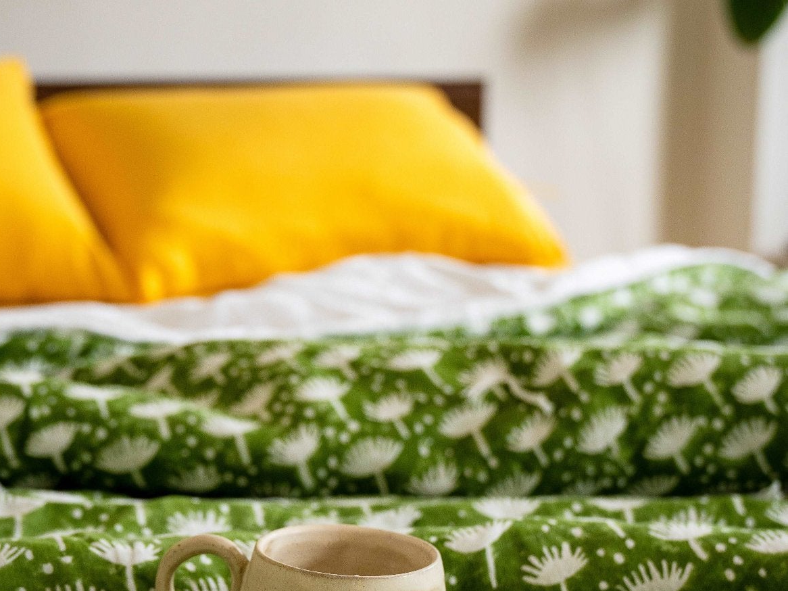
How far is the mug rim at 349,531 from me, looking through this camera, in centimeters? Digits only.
73.4
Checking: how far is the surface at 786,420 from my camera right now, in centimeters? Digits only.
98.5
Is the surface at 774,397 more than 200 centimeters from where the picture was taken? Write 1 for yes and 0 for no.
0
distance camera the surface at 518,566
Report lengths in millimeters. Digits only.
805
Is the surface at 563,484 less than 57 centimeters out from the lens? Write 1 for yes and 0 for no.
0
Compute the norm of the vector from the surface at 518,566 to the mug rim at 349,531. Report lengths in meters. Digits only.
0.112
